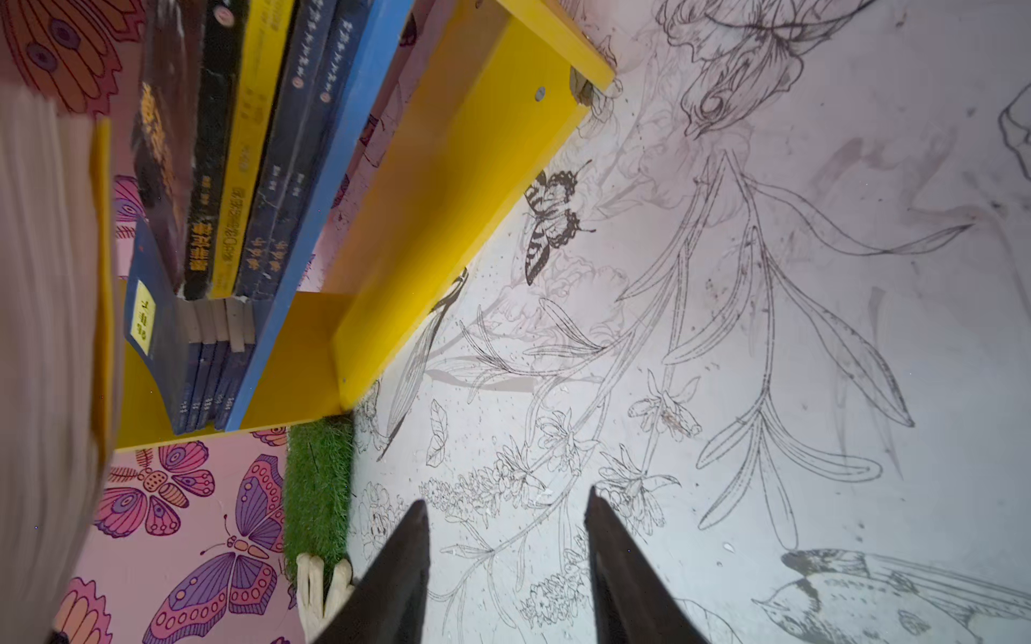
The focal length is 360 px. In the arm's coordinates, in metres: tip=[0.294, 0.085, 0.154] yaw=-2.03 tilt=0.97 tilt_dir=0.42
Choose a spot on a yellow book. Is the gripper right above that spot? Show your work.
Yellow book: at (266, 32)
Where the gripper would land: (704, 432)
Error right in the image ≈ -0.093 m
Error up in the image ≈ 0.161 m
Image right, in the arm's axes = (cos(yaw), sin(yaw)) = (cos(-2.03), sin(-2.03)) = (-0.443, -0.896)
Image up, in the arm's axes = (-sin(yaw), cos(yaw)) = (0.896, -0.443)
Move = error right × image right + error up × image up = -0.093 × (-0.443, -0.896) + 0.161 × (0.896, -0.443) = (0.185, 0.012) m
Target = tip + move = (0.294, 0.085) + (0.185, 0.012) = (0.479, 0.097) m
Distance to move = √(0.185² + 0.012²) = 0.185 m
Lined up (within 0.02 m)? 0.185 ≥ 0.02, so no
